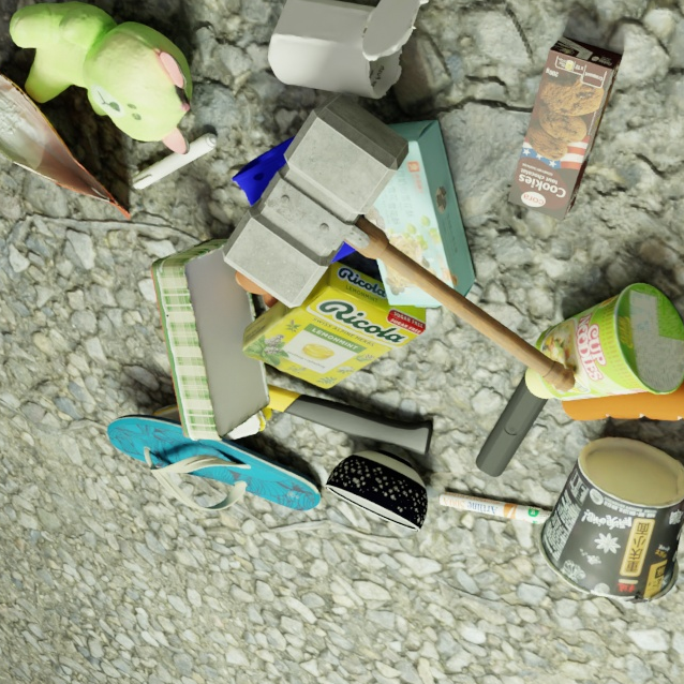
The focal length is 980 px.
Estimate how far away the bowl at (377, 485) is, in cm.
113.1
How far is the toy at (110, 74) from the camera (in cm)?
96.3
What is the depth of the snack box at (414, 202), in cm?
91.9
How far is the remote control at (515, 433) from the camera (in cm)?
103.2
